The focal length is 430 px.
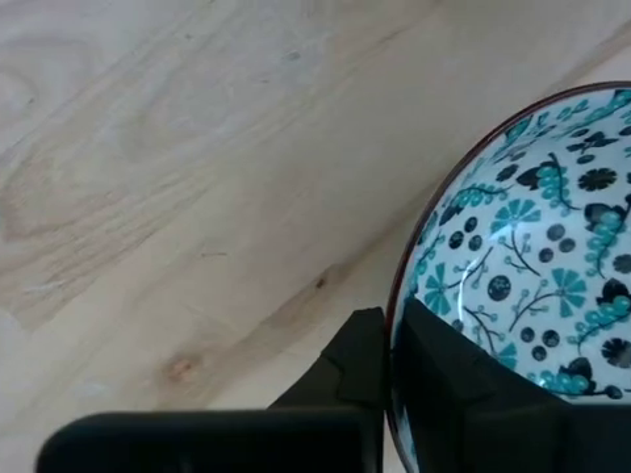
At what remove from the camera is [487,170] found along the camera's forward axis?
0.120m

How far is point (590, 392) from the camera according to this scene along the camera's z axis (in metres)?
0.132

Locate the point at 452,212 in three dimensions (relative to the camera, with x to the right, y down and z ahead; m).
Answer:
(0.041, -0.007, 0.125)

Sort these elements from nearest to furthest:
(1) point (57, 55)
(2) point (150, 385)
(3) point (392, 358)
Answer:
(3) point (392, 358), (1) point (57, 55), (2) point (150, 385)

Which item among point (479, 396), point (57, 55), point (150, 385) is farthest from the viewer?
point (150, 385)

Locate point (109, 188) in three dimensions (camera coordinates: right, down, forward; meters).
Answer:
(-0.065, -0.015, 0.140)

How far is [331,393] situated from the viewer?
0.201ft

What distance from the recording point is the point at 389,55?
0.135 m

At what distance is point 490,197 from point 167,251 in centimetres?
10.6

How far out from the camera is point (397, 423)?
0.089 m

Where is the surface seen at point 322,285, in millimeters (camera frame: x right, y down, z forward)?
(3, 17, 149)

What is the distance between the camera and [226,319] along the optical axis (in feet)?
0.493

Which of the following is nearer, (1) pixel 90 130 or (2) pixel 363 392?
(2) pixel 363 392

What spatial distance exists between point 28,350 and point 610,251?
0.199m

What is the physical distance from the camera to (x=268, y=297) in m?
0.149

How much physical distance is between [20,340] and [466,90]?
0.172 metres

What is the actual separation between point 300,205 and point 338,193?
0.013 metres

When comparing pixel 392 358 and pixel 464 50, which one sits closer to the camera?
pixel 392 358

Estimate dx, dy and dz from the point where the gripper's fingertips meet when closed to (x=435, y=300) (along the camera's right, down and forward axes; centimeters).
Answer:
(2.0, 0.0, 2.2)

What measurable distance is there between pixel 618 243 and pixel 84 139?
0.174 meters

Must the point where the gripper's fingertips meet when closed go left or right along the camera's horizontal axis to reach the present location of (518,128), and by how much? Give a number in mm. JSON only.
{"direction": "right", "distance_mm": 31}

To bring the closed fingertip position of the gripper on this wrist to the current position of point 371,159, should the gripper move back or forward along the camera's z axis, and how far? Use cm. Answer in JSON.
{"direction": "forward", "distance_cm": 3.2}

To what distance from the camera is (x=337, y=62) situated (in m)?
0.134

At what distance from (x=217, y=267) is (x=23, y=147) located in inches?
2.74

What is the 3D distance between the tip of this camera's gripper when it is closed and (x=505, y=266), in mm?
54

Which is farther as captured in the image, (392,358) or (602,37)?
(602,37)

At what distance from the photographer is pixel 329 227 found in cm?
14.5
